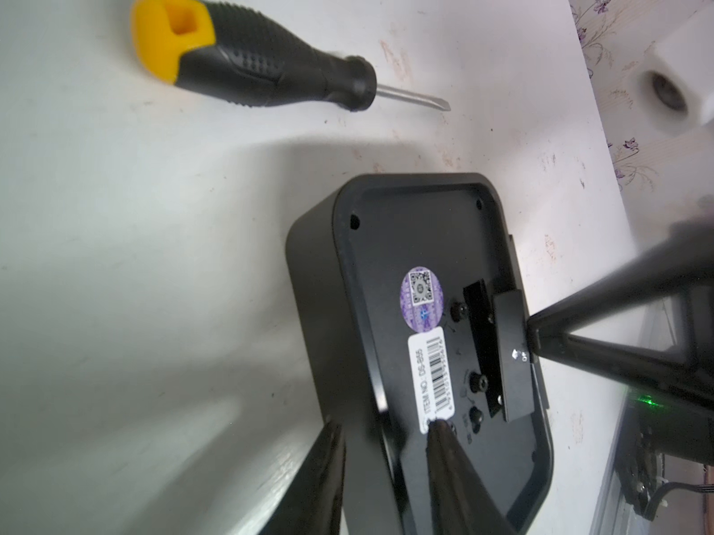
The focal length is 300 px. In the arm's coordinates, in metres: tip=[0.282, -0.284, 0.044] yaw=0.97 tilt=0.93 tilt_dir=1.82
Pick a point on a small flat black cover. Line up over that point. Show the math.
Small flat black cover: pixel (511, 362)
Going straight down, the gripper lands at: (389, 433)
Offset right in the image ≈ 0.066 m
Offset up in the image ≈ 0.016 m
Image right, in the arm's axes = (cos(yaw), sin(yaw)) = (cos(0.97), sin(0.97)) = (0.565, 0.825)
Image up, in the arm's axes = (-sin(yaw), cos(yaw)) = (-0.825, 0.565)
Move = offset right × image right + offset up × image up = 0.066 × (0.565, 0.825) + 0.016 × (-0.825, 0.565) = (0.024, 0.063) m
Goal = tip + move = (0.282, -0.284) + (0.024, 0.063) = (0.306, -0.221) m
Length of the move = √(0.024² + 0.063²) = 0.067 m
Lined up before moving (within 0.02 m)? 0.067 ≥ 0.02, so no
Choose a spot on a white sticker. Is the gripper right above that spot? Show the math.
White sticker: pixel (430, 374)
Going straight down, the gripper lands at: (389, 433)
Offset right in the image ≈ 0.020 m
Offset up in the image ≈ 0.015 m
Image right, in the arm's axes = (cos(yaw), sin(yaw)) = (cos(0.97), sin(0.97)) = (0.565, 0.825)
Image up, in the arm's axes = (-sin(yaw), cos(yaw)) = (-0.825, 0.565)
Move = offset right × image right + offset up × image up = 0.020 × (0.565, 0.825) + 0.015 × (-0.825, 0.565) = (-0.001, 0.025) m
Goal = tip + move = (0.282, -0.284) + (-0.001, 0.025) = (0.281, -0.259) m
Length of the move = √((-0.001)² + 0.025²) = 0.025 m
Lined up (within 0.02 m)? 0.025 ≥ 0.02, so no
